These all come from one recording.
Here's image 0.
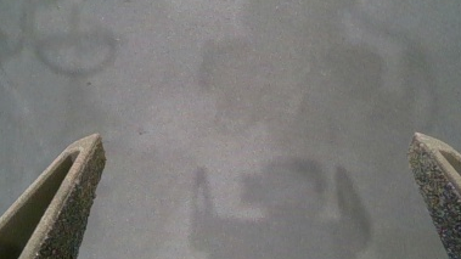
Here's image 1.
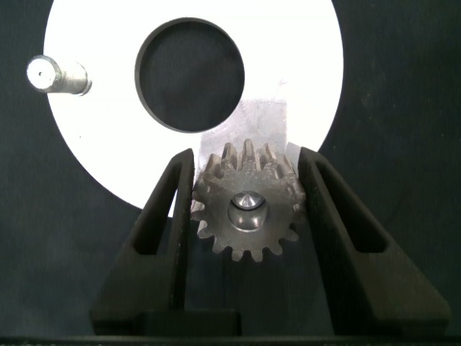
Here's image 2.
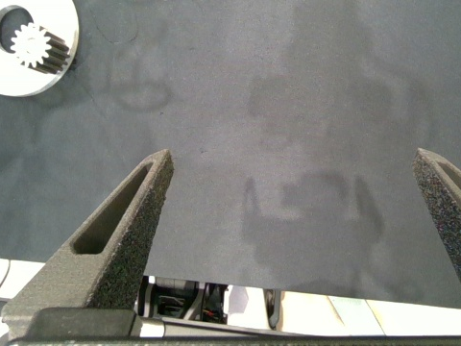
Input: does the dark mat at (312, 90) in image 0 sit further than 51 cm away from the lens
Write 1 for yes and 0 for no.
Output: 0
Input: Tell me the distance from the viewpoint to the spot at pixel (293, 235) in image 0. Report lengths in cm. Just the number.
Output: 29.2
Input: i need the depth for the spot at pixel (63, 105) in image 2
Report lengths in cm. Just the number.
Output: 34.8
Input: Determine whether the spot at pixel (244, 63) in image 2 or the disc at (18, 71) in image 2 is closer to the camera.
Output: spot at pixel (244, 63) in image 2
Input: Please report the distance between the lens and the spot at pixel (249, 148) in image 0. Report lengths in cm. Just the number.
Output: 29.9
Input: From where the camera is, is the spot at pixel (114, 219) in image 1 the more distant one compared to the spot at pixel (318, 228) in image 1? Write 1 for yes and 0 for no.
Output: 1
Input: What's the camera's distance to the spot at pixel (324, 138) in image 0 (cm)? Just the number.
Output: 29.5
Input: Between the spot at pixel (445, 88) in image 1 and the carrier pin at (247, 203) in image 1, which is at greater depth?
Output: spot at pixel (445, 88) in image 1
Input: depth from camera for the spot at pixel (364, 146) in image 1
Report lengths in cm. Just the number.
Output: 15.2
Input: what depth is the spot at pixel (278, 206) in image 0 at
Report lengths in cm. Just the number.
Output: 29.5
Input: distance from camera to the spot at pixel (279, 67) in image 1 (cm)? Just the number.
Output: 13.8
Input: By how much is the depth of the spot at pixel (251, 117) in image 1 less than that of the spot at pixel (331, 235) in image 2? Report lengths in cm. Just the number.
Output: 14.8
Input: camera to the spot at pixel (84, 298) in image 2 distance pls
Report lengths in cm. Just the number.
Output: 6.8
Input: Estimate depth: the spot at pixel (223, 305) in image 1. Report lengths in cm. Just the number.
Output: 17.6
